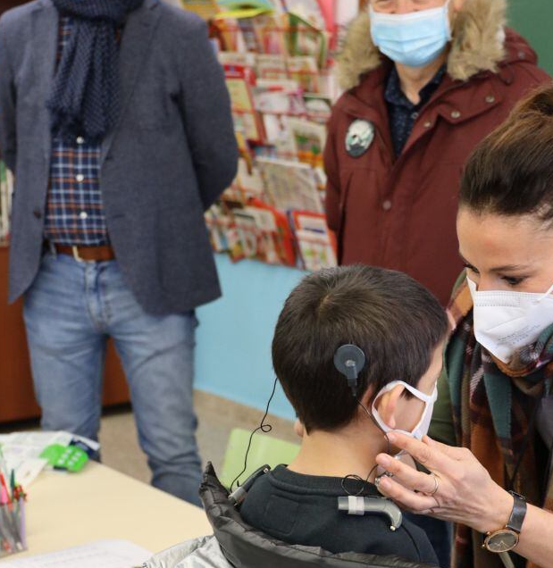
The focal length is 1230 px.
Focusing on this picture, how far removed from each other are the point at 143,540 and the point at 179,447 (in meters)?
0.95

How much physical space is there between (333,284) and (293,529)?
28 centimetres

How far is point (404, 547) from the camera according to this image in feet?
4.42

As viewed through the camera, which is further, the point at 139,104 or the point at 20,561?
the point at 139,104

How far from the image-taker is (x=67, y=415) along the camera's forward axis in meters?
3.03

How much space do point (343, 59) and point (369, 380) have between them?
62.9 inches

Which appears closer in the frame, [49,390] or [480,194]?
[480,194]

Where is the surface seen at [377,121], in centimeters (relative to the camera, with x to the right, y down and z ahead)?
(22, -36, 275)

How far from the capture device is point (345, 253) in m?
2.86

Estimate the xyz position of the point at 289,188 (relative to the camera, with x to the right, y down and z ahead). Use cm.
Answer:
(5, -35, 456)

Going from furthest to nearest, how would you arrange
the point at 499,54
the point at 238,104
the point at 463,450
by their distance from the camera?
1. the point at 238,104
2. the point at 499,54
3. the point at 463,450

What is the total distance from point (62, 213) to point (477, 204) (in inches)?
64.7

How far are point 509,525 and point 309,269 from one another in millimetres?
3181

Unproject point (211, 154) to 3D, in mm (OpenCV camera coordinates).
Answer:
(-166, -327, 3134)

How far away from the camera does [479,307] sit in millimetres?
1534

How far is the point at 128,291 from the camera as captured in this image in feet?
9.74

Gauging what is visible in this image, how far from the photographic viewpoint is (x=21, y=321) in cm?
482

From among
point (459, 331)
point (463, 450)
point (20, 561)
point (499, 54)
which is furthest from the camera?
point (499, 54)

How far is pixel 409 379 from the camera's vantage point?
1393 mm

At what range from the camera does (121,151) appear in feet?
9.72

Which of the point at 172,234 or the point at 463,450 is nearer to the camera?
the point at 463,450

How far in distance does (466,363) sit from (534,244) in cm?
27

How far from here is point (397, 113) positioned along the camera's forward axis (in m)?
2.78
